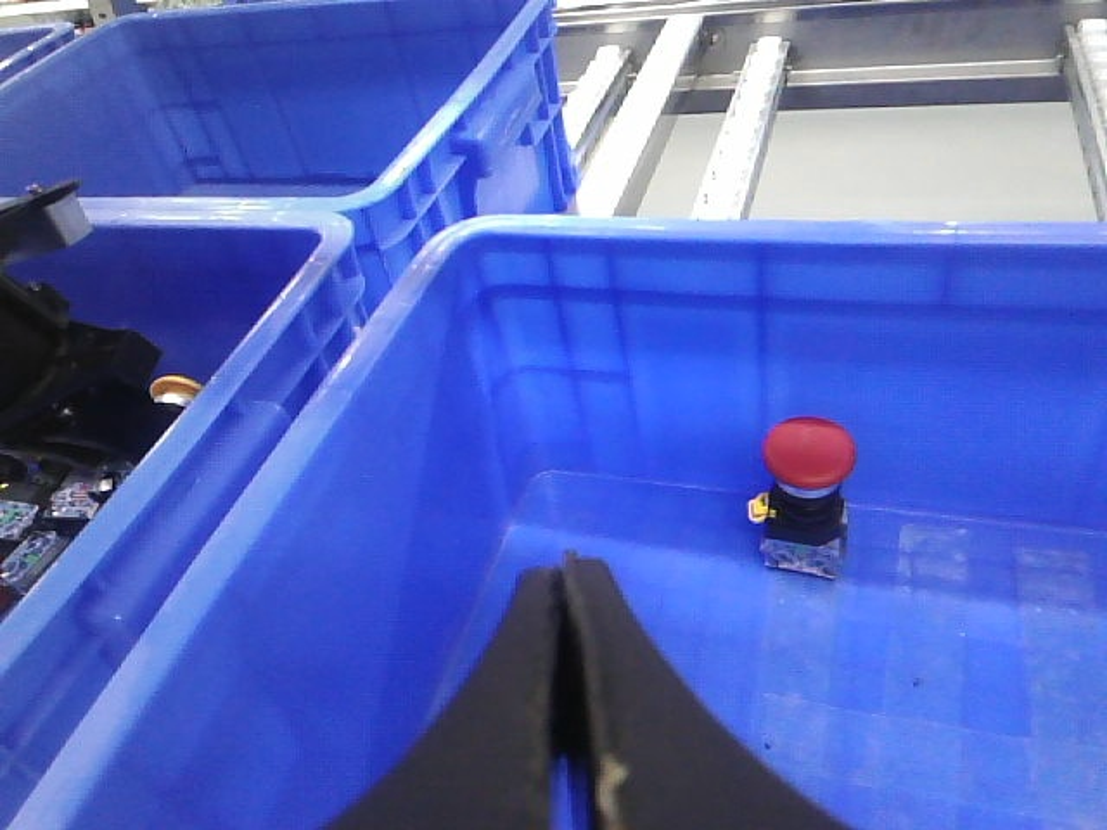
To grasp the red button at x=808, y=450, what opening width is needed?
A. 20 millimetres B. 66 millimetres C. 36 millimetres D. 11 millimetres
C. 36 millimetres
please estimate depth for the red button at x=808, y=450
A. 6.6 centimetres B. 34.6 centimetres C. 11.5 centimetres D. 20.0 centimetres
B. 34.6 centimetres
